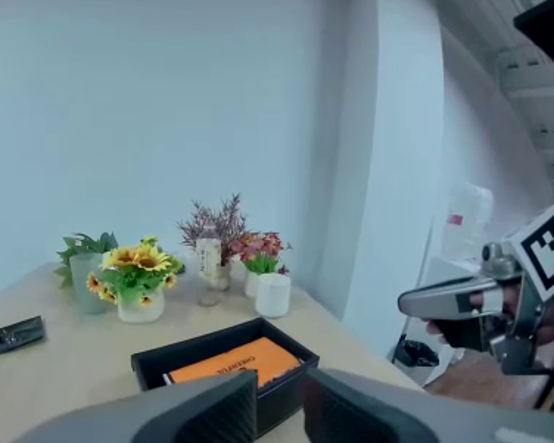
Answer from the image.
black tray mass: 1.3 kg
Q1. Estimate the distance from the camera to the surface at column 420, row 130. (Unit: inches) Roughly is fine. Say it as you would aloud.
A1. Forty-one inches

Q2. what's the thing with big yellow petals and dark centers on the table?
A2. sunflowers in a white pot

Q3. Give me the depth of the surface at column 386, row 424. (Unit: inches) Roughly is fine. Say it as you would aloud.
A3. Two inches

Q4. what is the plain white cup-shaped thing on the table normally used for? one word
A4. drinking

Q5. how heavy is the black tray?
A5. The black tray is 1.3 kg.

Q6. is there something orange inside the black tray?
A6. Yes, there's a flat orange item with dark lettering in the black tray.

